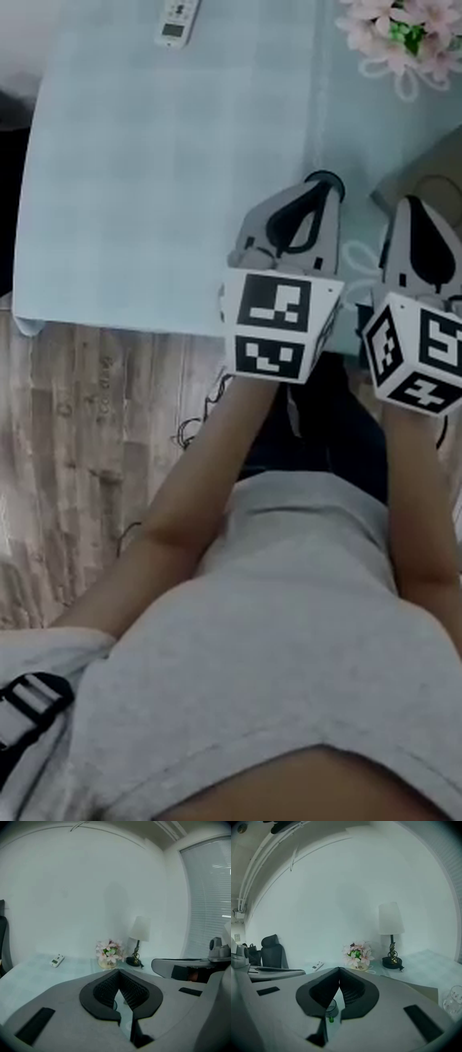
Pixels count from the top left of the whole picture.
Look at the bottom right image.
[request] How far back from the lens is the spot at (362, 929)?
1: 32.7 cm 2: 15.6 cm 3: 22.6 cm 4: 47.3 cm
[reply] 4
[request] Depth to the spot at (324, 908), please.
1: 50.3 cm 2: 79.1 cm 3: 124.5 cm 4: 195.9 cm
[reply] 1
[request] Work out how far the spot at (383, 902) is from the spot at (324, 908).
1: 44.4 cm 2: 7.6 cm 3: 13.7 cm 4: 24.7 cm
[reply] 1
[request] Please tell me the depth of the spot at (350, 878) as seen from the camera.
1: 61.3 cm 2: 43.5 cm
[reply] 2
[request] Please tell me the depth of the spot at (383, 902) as seen from the camera.
1: 86.2 cm 2: 359.0 cm 3: 42.2 cm 4: 175.9 cm
[reply] 3
[request] From the camera, how far is the spot at (352, 919)?
1: 47.6 cm 2: 105.8 cm 3: 32.0 cm 4: 71.0 cm
[reply] 1
